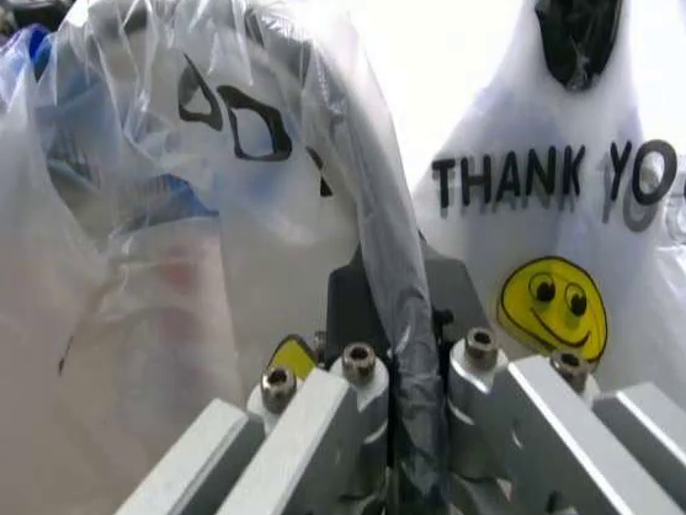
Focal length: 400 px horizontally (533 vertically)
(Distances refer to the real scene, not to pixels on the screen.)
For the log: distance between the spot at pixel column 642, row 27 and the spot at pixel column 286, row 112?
Roughly 0.260 metres.
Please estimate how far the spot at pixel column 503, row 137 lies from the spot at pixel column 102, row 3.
Close to 0.286 metres.
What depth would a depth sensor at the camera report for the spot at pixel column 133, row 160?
Approximately 0.156 metres.
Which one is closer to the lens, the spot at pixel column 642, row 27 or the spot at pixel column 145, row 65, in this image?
Should be the spot at pixel column 145, row 65.
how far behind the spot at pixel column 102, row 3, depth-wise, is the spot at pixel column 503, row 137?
Approximately 0.189 metres.
